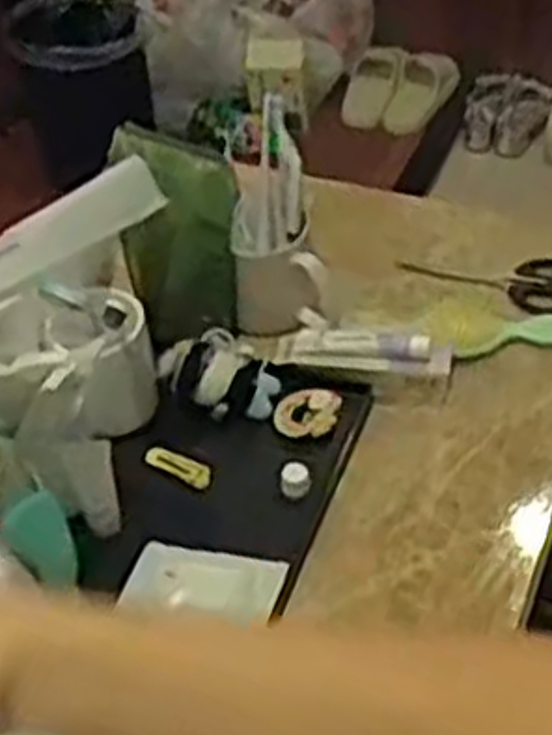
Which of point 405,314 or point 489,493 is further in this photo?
point 405,314

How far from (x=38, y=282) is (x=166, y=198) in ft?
0.437

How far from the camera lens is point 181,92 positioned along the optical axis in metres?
2.138

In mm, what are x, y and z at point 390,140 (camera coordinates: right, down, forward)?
(202, -397, 2117)

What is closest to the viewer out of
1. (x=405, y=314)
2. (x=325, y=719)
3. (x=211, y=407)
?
(x=325, y=719)

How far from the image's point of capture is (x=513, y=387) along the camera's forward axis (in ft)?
3.043

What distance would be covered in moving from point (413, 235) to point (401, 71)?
1.223m

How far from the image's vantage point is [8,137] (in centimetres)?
207.9

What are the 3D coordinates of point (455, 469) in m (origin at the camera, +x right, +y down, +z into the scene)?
(0.134, 0.076, 0.885)

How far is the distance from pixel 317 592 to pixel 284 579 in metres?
0.025

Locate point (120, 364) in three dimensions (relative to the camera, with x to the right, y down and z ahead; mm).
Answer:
(-113, -2, 878)

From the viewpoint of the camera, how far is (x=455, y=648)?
0.354 meters

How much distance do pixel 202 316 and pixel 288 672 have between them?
0.649 metres

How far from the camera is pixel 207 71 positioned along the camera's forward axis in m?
2.148

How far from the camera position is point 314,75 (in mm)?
2151

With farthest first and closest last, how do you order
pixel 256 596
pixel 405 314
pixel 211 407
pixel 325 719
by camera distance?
pixel 405 314, pixel 211 407, pixel 256 596, pixel 325 719

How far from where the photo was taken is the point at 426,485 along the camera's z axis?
875 mm

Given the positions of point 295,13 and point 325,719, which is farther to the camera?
point 295,13

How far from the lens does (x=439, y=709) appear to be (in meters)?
0.344

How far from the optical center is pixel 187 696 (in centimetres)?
34.8

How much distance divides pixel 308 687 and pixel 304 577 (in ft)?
1.575

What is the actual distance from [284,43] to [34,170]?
0.494m

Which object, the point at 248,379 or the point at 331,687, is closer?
the point at 331,687
